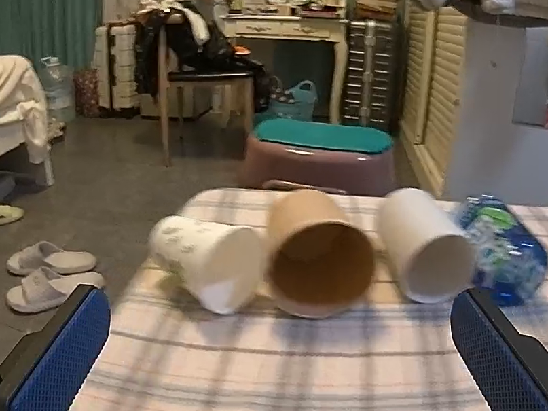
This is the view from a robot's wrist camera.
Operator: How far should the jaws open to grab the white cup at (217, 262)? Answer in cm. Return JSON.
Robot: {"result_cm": 6.0}
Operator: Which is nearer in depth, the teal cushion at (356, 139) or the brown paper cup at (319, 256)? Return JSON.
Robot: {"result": "brown paper cup"}
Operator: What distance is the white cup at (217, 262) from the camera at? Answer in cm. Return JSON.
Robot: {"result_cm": 30.2}
